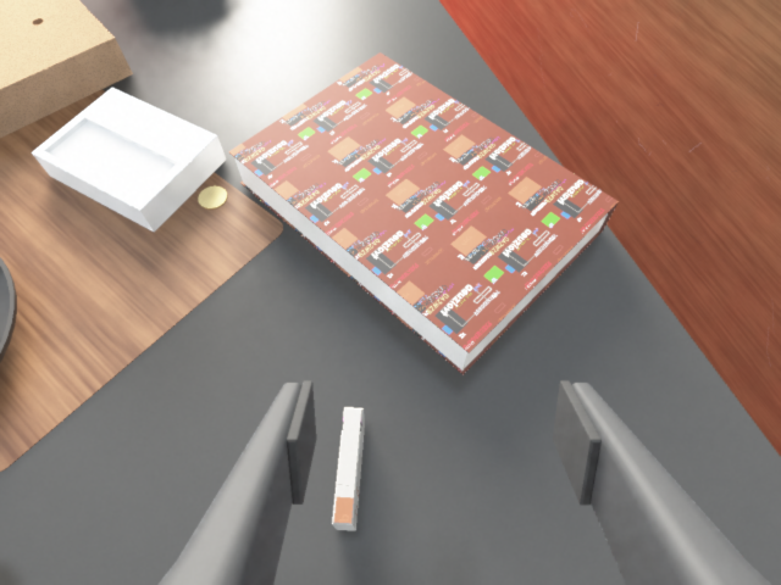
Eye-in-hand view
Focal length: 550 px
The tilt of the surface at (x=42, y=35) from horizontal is 0 degrees.
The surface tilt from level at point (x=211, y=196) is 0 degrees.
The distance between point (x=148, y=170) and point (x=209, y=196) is 0.04 m.
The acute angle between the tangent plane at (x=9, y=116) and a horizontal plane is 90 degrees.
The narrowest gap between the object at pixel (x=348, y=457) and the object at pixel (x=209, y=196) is 0.19 m.
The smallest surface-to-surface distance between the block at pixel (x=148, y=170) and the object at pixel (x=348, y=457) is 0.20 m.
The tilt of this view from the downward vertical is 30 degrees.
